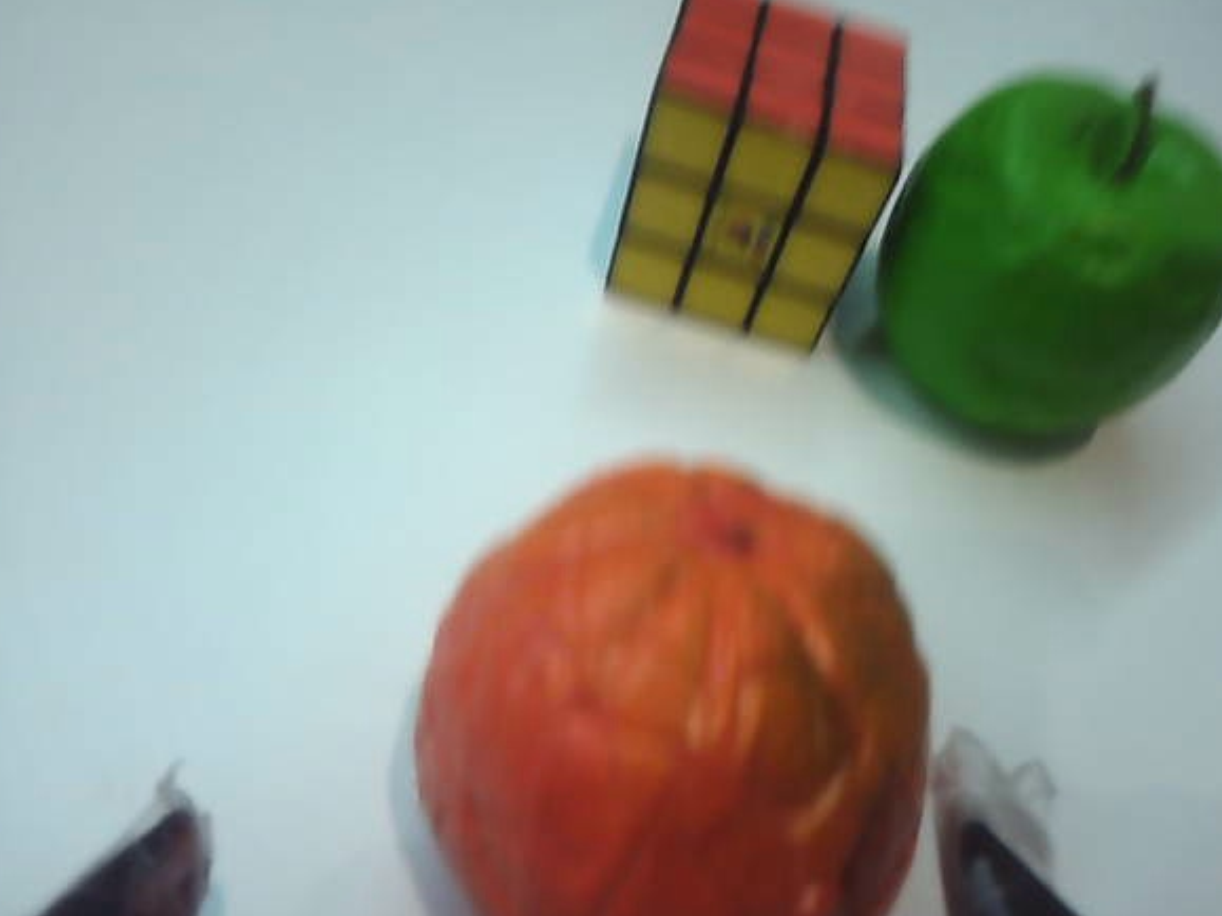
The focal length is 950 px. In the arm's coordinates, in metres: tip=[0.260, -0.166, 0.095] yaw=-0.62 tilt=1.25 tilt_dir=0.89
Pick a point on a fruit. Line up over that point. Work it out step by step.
Fruit: at (1066, 239)
Where the gripper would land: (550, 896)
Gap right in the image ≈ 0.093 m
Gap up in the image ≈ 0.131 m
Image right, in the arm's axes = (cos(yaw), sin(yaw)) = (cos(-0.62), sin(-0.62)) = (0.814, -0.581)
Image up, in the arm's axes = (-sin(yaw), cos(yaw)) = (0.581, 0.814)
Move = gap right × image right + gap up × image up = 0.093 × (0.814, -0.581) + 0.131 × (0.581, 0.814) = (0.152, 0.053) m
New position = tip + move = (0.260, -0.166) + (0.152, 0.053) = (0.412, -0.113) m
Distance to move = √(0.152² + 0.053²) = 0.161 m
Already lined up (within 0.02 m)? 0.161 ≥ 0.02, so no
